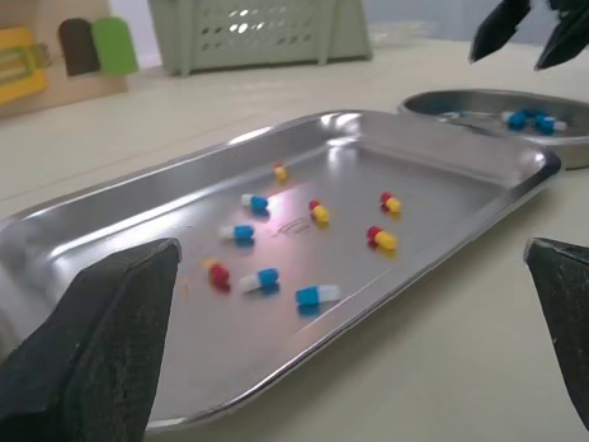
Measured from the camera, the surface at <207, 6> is 71.7 cm away.
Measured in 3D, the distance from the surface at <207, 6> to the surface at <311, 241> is 55.6 cm.
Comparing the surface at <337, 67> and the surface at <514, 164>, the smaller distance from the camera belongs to the surface at <514, 164>.
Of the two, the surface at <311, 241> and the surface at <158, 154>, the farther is the surface at <158, 154>.
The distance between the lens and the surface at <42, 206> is 29.8 cm.
